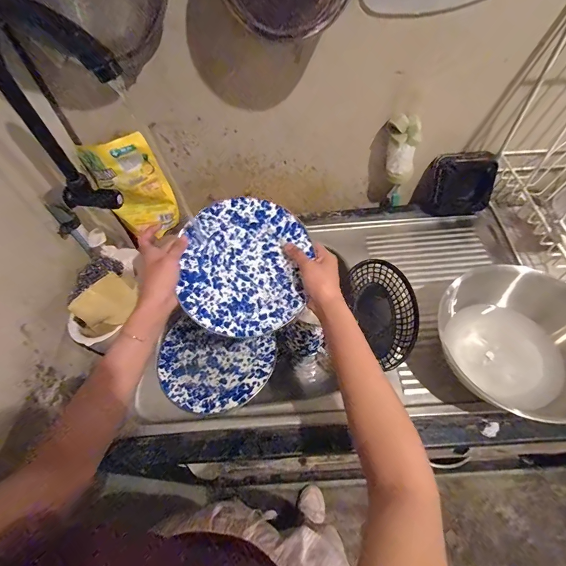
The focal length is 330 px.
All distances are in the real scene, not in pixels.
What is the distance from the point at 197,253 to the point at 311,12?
0.35 m

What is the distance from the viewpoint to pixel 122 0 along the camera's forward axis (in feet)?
1.39

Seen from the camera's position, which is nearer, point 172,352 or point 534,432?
point 534,432

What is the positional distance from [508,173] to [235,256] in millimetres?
615

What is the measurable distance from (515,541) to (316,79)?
1.53 metres

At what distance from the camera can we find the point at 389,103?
58.5 cm

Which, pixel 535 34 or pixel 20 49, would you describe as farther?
pixel 535 34

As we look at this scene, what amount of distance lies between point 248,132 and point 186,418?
0.52 meters

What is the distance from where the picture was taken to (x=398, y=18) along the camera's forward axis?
47.6 cm

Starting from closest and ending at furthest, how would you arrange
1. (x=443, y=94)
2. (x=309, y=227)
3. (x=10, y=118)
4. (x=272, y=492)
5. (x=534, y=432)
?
(x=10, y=118) → (x=534, y=432) → (x=443, y=94) → (x=309, y=227) → (x=272, y=492)

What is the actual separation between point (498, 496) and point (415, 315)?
110.5 centimetres

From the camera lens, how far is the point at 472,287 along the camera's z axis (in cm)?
55.1

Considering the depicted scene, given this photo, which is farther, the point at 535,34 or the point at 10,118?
the point at 535,34

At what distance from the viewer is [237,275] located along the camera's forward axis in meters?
0.50

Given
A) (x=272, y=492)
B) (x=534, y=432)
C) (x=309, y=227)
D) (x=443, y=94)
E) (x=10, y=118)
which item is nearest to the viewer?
(x=10, y=118)

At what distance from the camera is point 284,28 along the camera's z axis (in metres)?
0.43

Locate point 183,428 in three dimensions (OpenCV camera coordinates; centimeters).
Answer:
(-15.5, 22.6, 51.4)

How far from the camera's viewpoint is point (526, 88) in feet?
1.89

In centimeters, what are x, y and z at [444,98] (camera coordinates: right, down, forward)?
(28.9, -33.0, 58.9)

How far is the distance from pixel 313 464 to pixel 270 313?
36.69 inches

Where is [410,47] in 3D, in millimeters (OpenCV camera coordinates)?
(197, -363, 508)

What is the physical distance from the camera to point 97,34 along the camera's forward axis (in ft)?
1.53

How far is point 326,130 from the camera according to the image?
625mm
